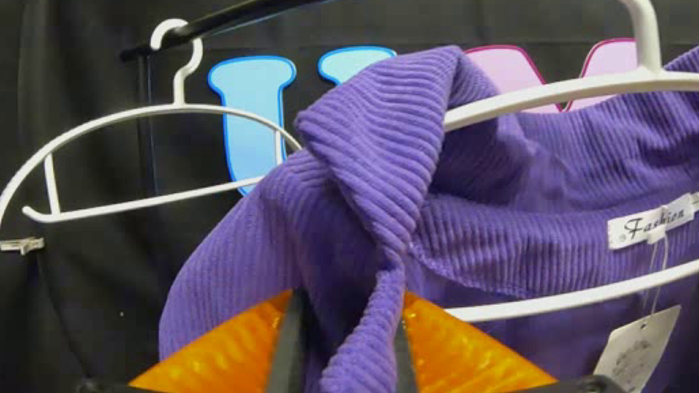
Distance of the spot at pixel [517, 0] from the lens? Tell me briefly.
About 60.0cm.
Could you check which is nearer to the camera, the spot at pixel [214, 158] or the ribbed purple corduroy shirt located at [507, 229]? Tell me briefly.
The ribbed purple corduroy shirt located at [507, 229], by the look of it.
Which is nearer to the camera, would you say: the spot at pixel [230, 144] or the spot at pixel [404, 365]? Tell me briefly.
It looks like the spot at pixel [404, 365] is nearer.
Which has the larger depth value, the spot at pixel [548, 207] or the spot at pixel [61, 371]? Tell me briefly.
It's the spot at pixel [61, 371].
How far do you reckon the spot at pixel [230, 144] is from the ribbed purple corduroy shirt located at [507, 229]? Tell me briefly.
I get 63.4cm.
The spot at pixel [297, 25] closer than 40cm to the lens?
no
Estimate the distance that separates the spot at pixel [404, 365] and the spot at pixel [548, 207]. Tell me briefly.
Somewhere around 11.4cm.
